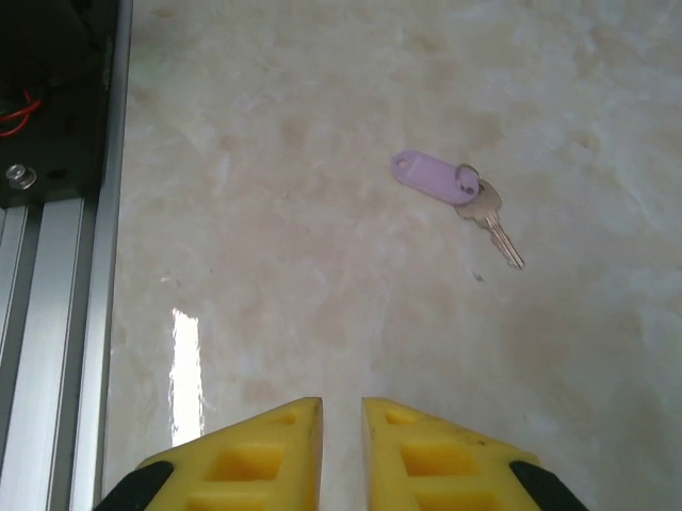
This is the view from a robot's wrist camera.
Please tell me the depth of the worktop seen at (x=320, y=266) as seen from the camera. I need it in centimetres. 20.6
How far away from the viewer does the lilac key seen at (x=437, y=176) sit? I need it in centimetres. 22.5
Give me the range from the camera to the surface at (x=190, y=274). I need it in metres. 0.205
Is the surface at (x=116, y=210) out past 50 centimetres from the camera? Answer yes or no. No
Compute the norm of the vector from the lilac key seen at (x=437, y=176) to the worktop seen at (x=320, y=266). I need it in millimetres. 81
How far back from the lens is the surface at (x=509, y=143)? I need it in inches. 9.3
